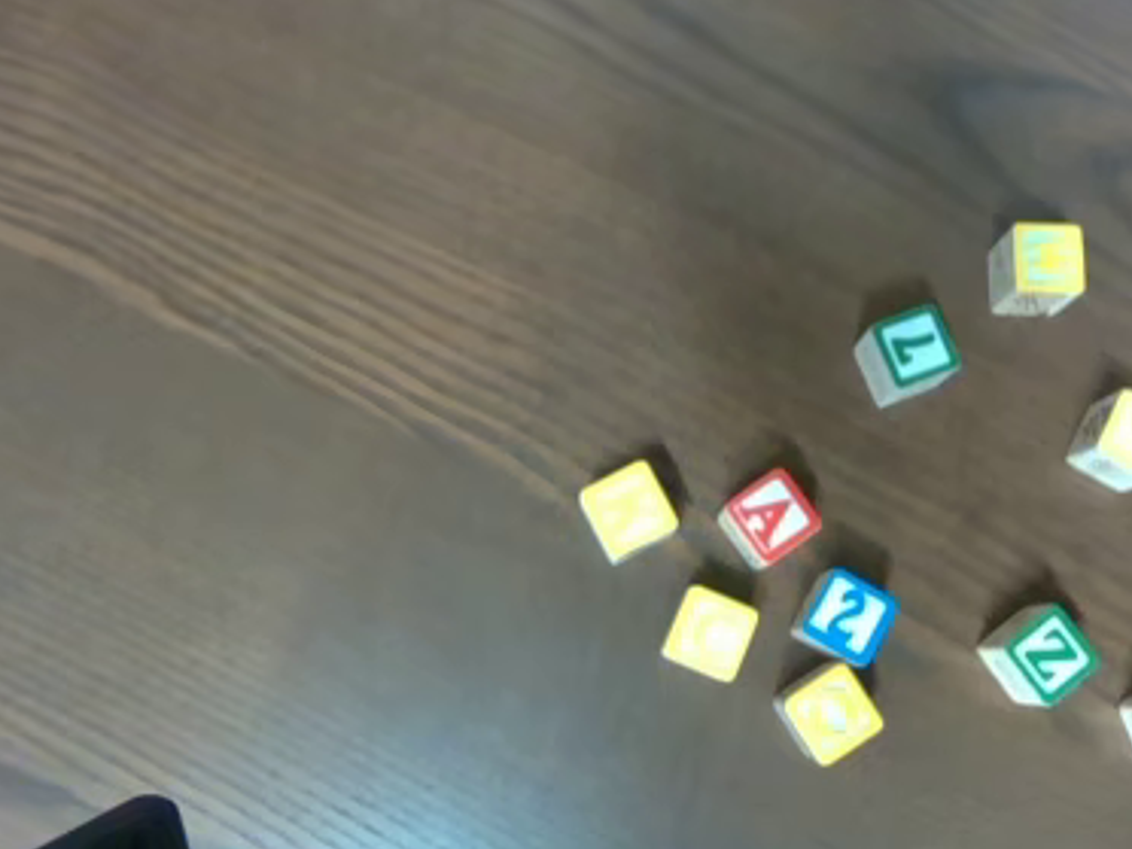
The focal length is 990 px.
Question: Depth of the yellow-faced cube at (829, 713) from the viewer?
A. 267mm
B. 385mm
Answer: B

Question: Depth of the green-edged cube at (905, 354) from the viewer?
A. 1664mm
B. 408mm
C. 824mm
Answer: B

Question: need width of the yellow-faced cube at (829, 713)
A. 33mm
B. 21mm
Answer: A

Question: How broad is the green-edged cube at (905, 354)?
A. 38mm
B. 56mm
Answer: A

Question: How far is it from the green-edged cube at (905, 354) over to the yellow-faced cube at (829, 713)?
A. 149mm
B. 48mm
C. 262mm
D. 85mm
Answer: A

